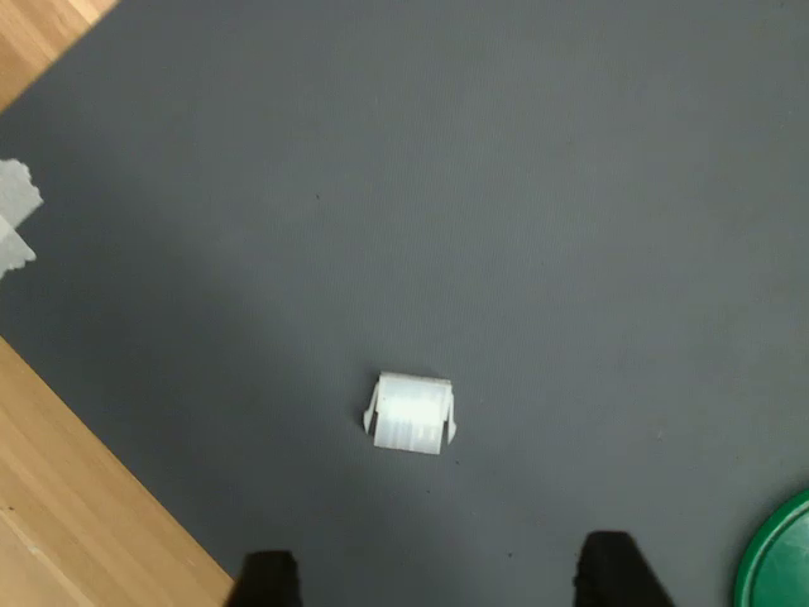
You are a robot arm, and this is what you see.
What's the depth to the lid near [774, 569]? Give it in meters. About 0.27 m.
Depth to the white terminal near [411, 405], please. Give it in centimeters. It's 26 cm away.
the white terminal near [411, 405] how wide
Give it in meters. 0.03 m or so.
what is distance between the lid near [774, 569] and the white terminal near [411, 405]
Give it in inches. Best guess: 6 in.
